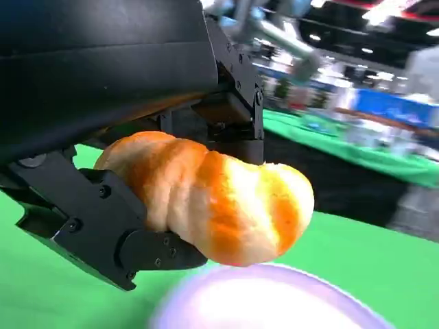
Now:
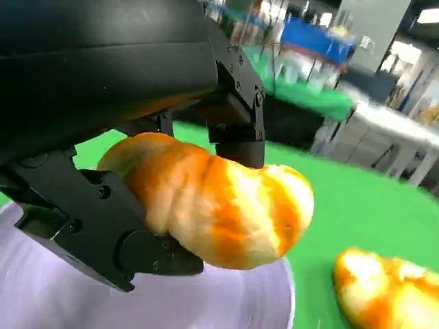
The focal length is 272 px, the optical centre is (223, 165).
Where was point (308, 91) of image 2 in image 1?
[388, 156]
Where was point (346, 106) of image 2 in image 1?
[435, 172]
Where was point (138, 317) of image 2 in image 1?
out of view
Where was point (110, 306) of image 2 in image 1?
out of view
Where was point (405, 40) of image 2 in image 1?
out of view
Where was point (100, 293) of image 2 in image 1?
out of view
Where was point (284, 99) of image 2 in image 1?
[361, 165]
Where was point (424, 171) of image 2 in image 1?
out of view
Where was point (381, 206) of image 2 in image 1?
out of view
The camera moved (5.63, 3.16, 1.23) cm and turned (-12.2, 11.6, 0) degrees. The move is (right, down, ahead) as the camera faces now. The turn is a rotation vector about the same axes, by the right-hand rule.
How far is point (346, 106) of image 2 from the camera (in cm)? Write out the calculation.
In image 1: (435, 172)
Lens distortion: too large to triangulate
Depth by eye ≈ 85.2 cm
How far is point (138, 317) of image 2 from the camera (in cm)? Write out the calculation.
In image 1: out of view, so can't triangulate
Depth by eye ≈ 15.8 cm
